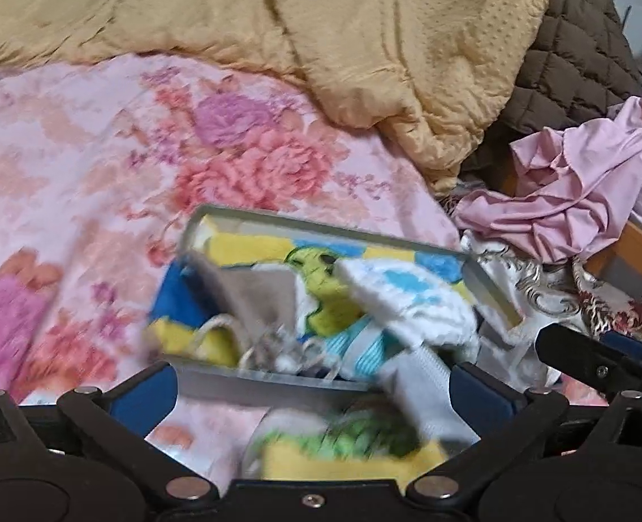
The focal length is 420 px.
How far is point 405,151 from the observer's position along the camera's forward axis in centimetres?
71.3

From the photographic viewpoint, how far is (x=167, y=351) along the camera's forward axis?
25.4 centimetres

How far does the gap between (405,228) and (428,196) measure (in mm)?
79

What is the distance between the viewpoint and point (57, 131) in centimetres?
42.4

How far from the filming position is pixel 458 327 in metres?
0.327

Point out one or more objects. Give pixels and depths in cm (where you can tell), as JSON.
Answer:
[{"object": "white cloth", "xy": [413, 302], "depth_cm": 31.7}, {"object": "grey-brown cloth", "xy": [252, 290]}, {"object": "pale mask", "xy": [422, 384], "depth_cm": 24.0}, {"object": "tray", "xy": [479, 276], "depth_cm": 50.9}]

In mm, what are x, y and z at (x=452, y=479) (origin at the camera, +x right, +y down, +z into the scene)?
(22, 36, 61)

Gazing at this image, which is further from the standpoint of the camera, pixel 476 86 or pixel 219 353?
pixel 476 86

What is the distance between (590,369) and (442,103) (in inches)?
26.45

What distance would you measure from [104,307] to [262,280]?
138 mm

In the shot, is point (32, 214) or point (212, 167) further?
point (212, 167)

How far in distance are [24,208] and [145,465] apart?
35.1 cm

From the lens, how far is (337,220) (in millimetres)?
565

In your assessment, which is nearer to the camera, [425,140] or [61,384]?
[61,384]

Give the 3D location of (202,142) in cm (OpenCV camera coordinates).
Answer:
(-16.9, -17.0, 57.3)

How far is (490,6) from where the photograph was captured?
0.684 meters

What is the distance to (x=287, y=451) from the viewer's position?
0.558 ft

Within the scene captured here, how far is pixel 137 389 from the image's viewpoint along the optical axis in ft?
0.358
